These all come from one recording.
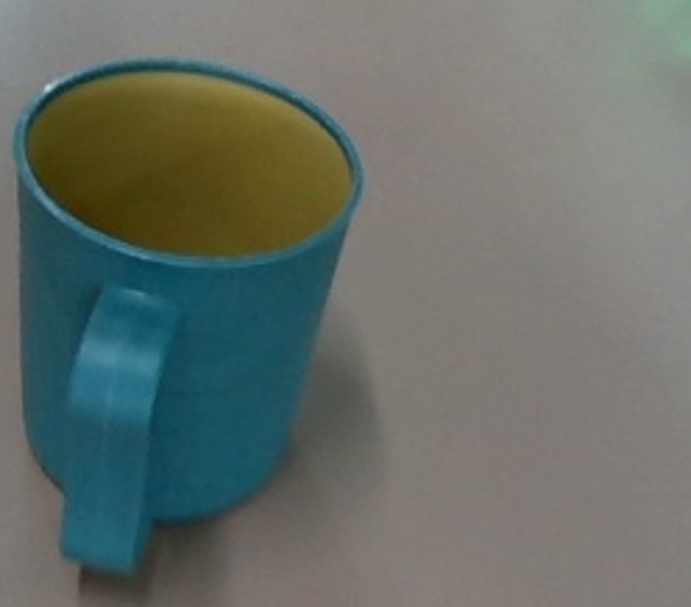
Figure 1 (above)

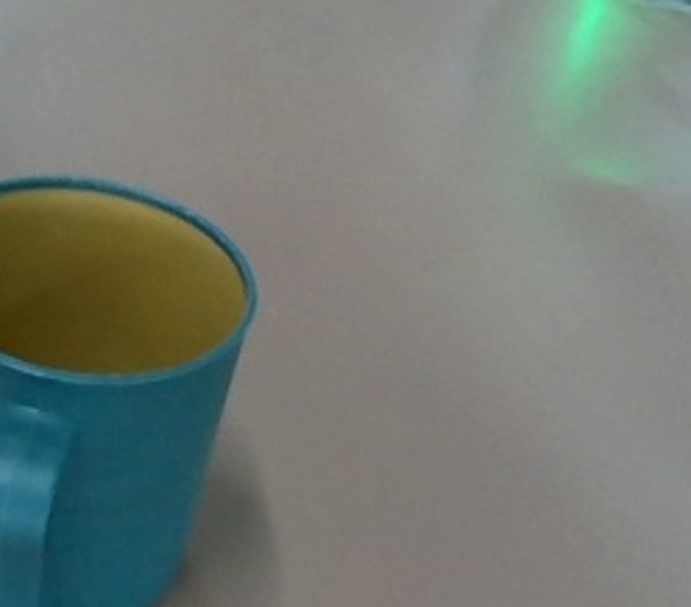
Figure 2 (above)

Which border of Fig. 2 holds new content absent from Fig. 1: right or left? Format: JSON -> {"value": "right"}
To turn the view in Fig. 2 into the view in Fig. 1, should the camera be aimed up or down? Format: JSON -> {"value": "down"}
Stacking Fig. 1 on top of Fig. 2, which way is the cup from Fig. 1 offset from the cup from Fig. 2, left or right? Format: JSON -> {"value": "right"}
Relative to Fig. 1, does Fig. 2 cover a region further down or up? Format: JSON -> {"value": "up"}
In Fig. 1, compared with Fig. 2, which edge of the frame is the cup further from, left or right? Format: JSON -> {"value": "left"}
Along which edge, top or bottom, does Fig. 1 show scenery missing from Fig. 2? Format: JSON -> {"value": "bottom"}
